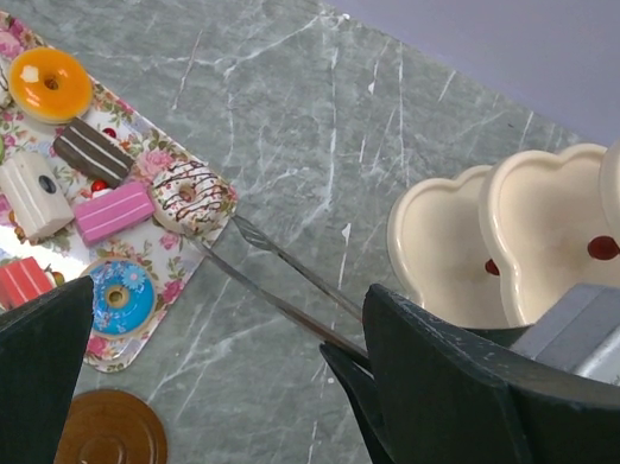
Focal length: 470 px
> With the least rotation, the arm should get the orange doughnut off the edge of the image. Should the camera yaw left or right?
Right.
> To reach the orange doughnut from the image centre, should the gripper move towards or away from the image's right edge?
Away from.
